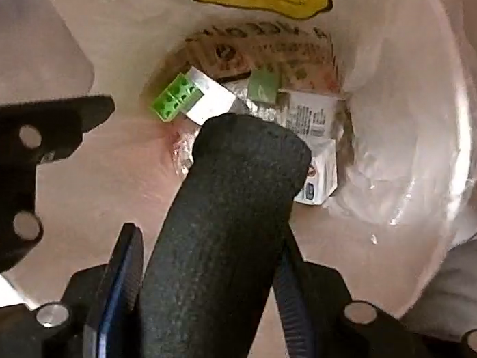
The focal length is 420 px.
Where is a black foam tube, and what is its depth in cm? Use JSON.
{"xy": [221, 237], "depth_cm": 9.2}
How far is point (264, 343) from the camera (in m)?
0.184
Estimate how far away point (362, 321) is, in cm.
7.2
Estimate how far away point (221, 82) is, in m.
0.412
